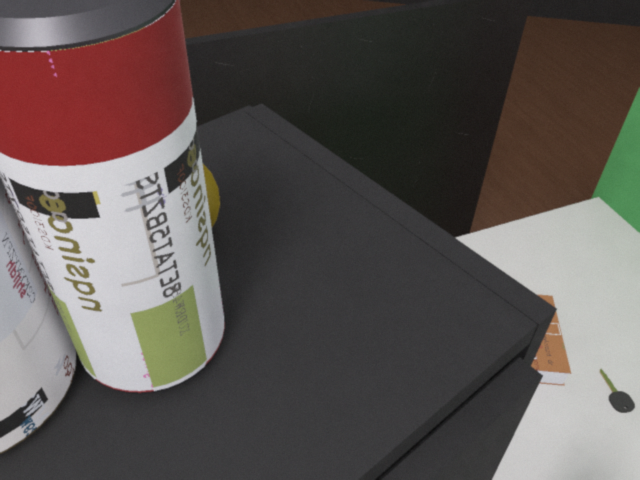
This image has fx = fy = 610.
Prompt: the key at (618, 397) vs point (216, 240), which is further away
Response: key at (618, 397)

Prompt: point (271, 249) vs point (149, 52), which is further away
Response: point (271, 249)

Prompt: point (462, 160) vs point (222, 345), which is further away
Response: point (462, 160)

Prompt: point (109, 283) vs point (629, 409), which is further away
Response: point (629, 409)

Prompt: Please give distance of point (109, 283) from the key at (618, 397). Measure in millimeters. Digits only.
Response: 724

